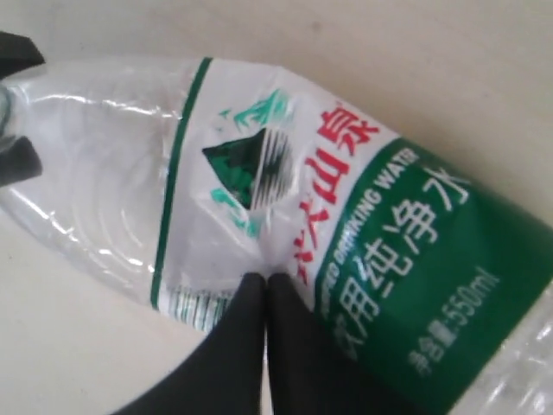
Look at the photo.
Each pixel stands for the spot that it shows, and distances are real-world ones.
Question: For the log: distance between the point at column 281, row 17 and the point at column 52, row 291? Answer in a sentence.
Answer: The point at column 281, row 17 and the point at column 52, row 291 sit about 16.8cm from each other.

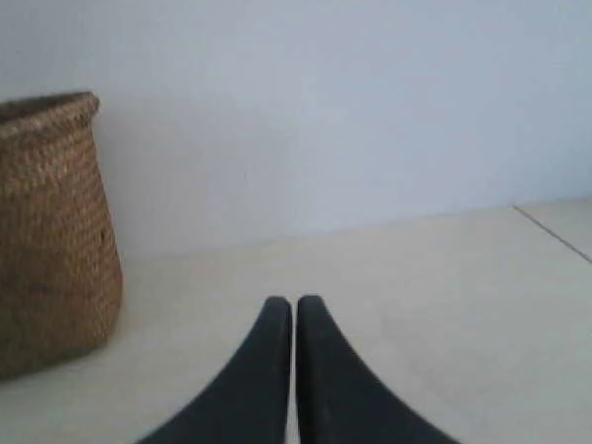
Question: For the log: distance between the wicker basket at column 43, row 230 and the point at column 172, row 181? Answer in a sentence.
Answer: The wicker basket at column 43, row 230 and the point at column 172, row 181 sit about 21.2cm from each other.

